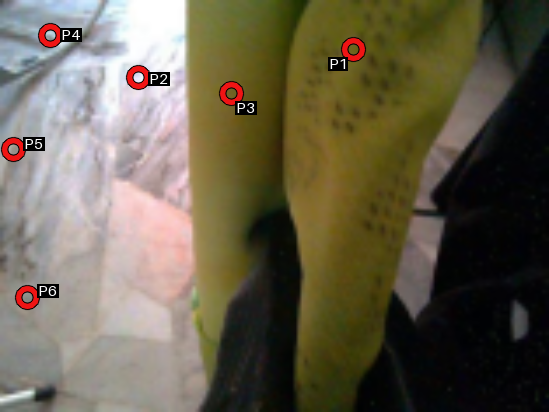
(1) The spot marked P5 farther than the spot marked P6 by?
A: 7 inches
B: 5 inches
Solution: A: 7 inches
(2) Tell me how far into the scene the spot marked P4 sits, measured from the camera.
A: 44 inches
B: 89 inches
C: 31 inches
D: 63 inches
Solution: A: 44 inches
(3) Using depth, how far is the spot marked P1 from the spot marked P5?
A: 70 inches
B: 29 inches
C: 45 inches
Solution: C: 45 inches
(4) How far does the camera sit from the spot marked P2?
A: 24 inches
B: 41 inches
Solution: B: 41 inches
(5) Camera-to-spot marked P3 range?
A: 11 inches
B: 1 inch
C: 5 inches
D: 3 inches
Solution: D: 3 inches
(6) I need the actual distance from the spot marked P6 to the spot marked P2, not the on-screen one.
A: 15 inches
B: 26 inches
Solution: B: 26 inches
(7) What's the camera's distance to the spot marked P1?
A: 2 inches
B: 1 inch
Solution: A: 2 inches
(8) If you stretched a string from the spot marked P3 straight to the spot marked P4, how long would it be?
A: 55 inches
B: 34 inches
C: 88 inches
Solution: A: 55 inches
